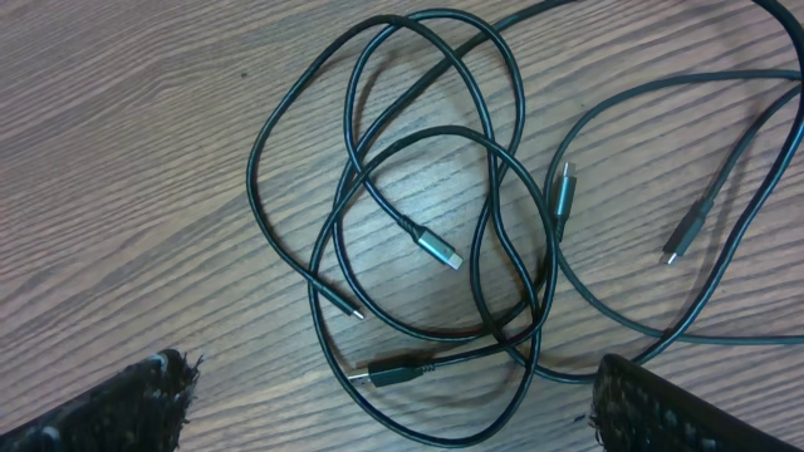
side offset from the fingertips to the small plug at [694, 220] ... 158 millimetres right
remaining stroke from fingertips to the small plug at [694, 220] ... 127 millimetres
